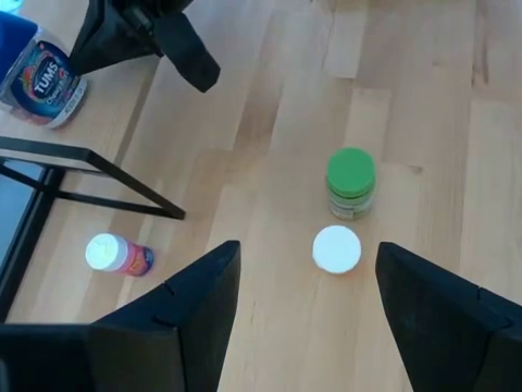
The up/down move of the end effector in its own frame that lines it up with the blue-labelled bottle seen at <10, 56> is 6.8 centimetres up.
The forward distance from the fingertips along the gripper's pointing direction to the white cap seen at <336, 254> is 20.2 centimetres.
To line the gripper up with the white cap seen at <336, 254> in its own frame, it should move 4.5 centimetres right and 10.9 centimetres down.
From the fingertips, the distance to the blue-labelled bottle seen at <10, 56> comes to 33.2 centimetres.
